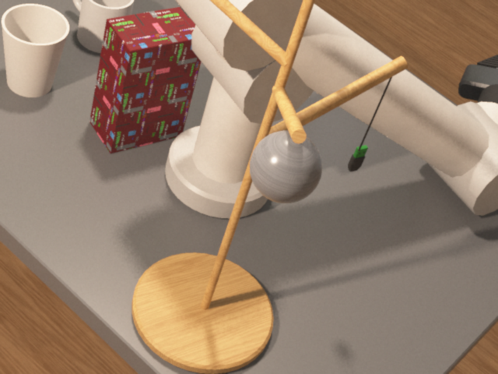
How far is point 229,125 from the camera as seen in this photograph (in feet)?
3.577

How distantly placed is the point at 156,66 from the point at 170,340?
12.67 inches

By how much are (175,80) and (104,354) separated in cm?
83.4

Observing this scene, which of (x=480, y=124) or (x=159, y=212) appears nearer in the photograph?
(x=159, y=212)

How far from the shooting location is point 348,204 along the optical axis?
4.036 feet

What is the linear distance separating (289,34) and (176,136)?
12.02 inches

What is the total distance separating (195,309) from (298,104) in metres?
0.254

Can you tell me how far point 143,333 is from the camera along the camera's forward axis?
1005 millimetres

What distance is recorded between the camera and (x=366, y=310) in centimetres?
111.5

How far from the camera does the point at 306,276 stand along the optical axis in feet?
3.703

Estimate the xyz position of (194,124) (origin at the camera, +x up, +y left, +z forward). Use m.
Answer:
(0.082, 0.071, 1.266)

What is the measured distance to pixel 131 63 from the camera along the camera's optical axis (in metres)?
1.093

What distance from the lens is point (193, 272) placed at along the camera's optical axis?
3.525 ft

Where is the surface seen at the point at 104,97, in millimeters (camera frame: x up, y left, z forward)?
(107, 174, 1164)

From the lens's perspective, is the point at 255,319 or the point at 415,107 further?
the point at 415,107

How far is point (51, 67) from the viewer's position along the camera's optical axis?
3.935 ft

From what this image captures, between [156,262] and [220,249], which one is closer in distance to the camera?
[220,249]
